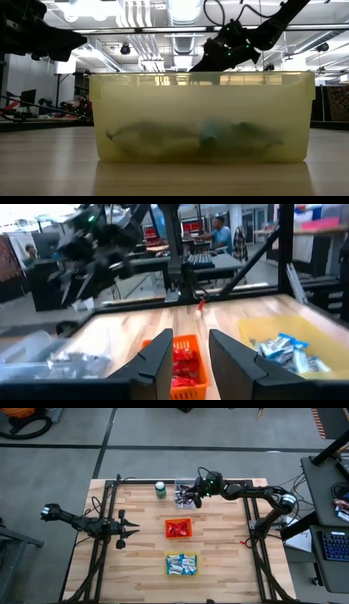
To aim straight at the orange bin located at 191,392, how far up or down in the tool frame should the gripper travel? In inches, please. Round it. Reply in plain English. In the wrist view, the vertical jog that puts the tool tip in line with the orange bin located at 191,392 is 6in down.
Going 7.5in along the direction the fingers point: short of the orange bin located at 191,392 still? No.
